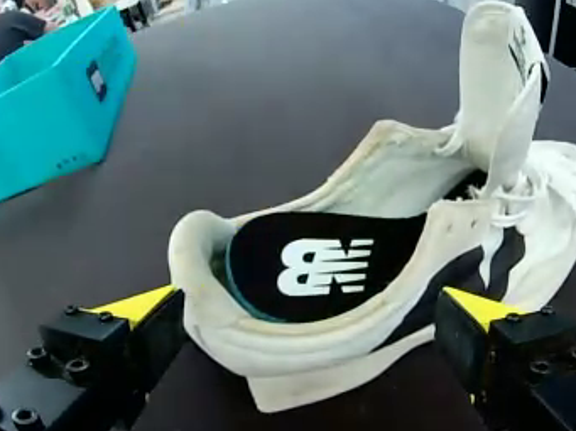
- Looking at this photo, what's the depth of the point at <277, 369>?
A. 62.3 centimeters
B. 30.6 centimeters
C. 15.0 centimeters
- C
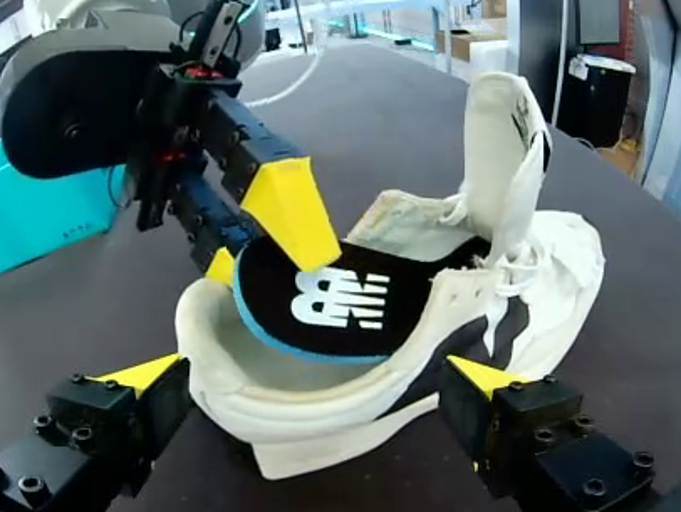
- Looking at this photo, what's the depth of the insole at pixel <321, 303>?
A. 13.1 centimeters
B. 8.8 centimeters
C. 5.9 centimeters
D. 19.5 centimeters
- A
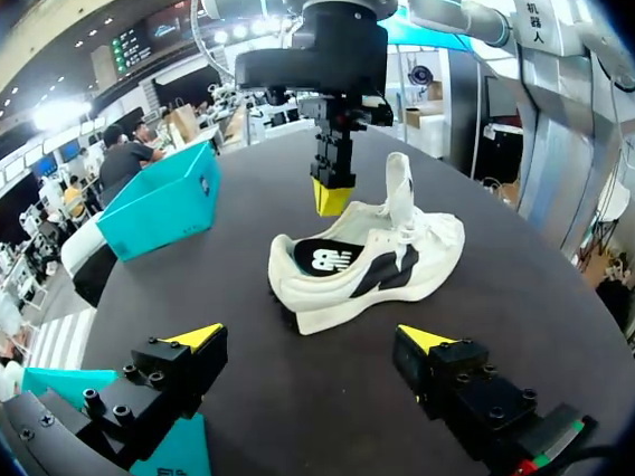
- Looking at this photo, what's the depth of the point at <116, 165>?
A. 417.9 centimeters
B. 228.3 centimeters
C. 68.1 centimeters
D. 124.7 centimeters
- D
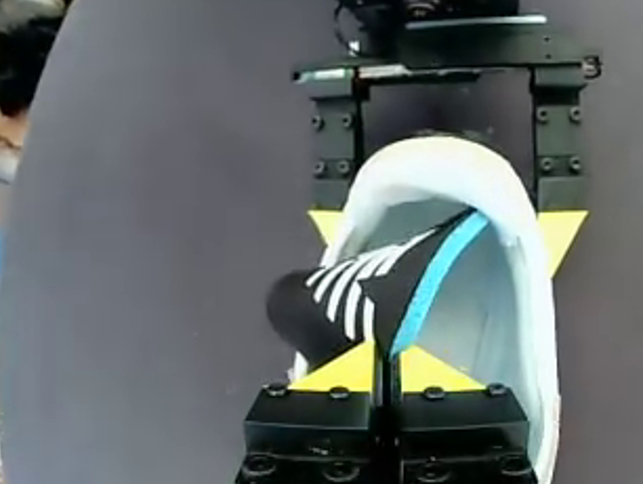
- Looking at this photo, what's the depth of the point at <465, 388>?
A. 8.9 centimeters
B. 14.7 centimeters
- A
